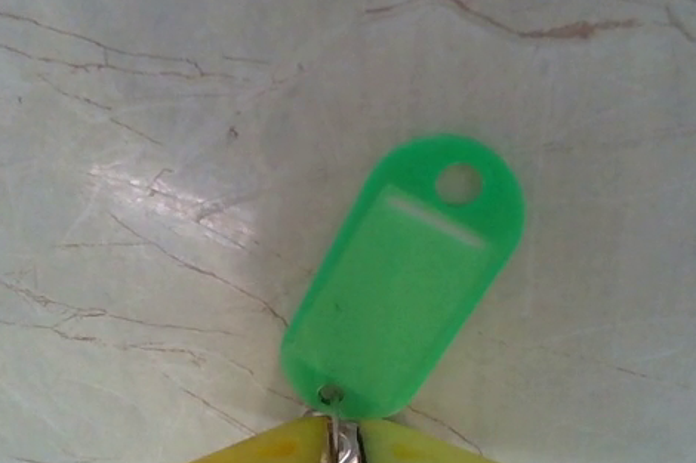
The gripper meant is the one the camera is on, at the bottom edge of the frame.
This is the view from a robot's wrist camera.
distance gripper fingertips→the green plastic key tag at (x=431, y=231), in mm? approx. 39 mm
